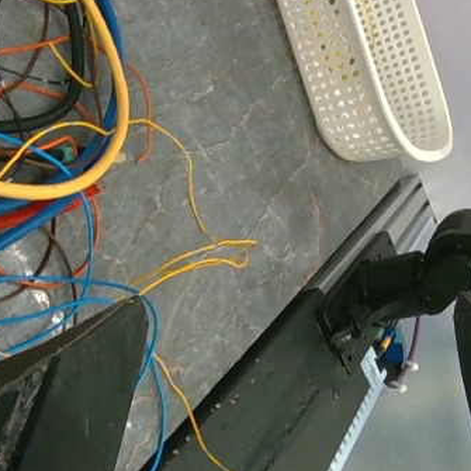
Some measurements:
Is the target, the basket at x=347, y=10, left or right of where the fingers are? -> Right
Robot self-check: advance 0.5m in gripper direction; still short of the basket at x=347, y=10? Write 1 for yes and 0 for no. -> 0
